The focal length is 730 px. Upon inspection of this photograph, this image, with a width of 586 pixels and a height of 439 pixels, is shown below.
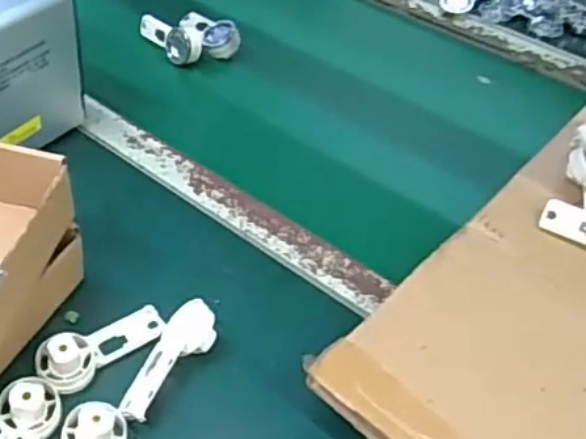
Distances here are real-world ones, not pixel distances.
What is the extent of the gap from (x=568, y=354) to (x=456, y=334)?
75 millimetres

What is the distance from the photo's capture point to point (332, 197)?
2.404ft

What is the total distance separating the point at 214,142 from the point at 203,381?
32.5cm

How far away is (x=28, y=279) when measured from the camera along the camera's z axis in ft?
1.494

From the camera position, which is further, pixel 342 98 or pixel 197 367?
pixel 342 98

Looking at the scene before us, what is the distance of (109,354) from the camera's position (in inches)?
19.95

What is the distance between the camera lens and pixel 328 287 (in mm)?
581

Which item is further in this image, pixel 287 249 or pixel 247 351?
pixel 287 249

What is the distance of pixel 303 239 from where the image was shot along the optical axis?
613mm

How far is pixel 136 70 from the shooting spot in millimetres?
791

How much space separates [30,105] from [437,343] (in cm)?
38.0

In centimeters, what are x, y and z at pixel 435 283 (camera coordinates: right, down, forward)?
(9.9, 4.5, 54.5)

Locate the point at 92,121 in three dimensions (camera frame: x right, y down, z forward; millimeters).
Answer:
(-195, -95, 686)

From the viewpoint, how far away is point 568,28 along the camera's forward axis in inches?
36.67

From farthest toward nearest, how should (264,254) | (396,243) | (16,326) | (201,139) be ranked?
(201,139), (396,243), (264,254), (16,326)

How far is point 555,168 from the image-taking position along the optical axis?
0.661m

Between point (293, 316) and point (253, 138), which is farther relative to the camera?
point (253, 138)

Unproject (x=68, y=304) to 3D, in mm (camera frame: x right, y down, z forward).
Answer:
(-168, 64, 534)

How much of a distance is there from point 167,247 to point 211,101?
25.4cm

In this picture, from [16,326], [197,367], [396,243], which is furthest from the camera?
[396,243]

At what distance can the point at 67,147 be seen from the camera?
663 millimetres

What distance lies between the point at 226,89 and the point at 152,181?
0.200 meters

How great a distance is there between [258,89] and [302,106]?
5.3cm
